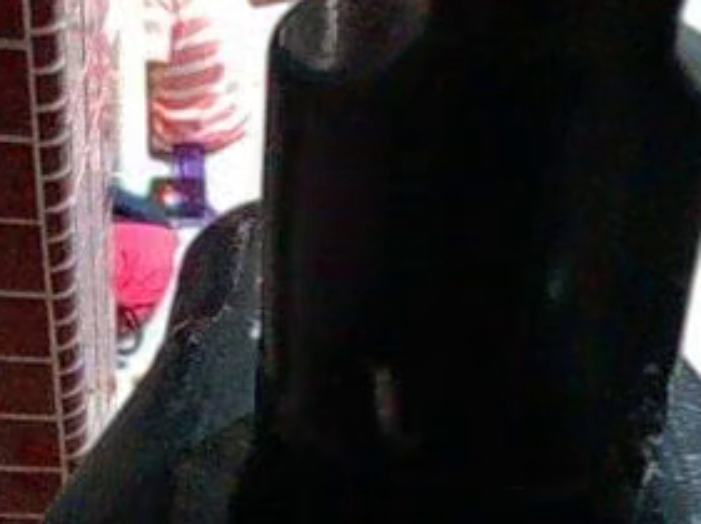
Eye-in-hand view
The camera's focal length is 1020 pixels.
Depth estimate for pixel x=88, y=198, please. 56.3 cm.
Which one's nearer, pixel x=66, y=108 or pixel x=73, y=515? Pixel x=73, y=515.
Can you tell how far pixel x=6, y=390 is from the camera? 58.7 cm.
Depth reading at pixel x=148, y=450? 6.3 cm.
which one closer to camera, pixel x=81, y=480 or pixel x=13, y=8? Pixel x=81, y=480.
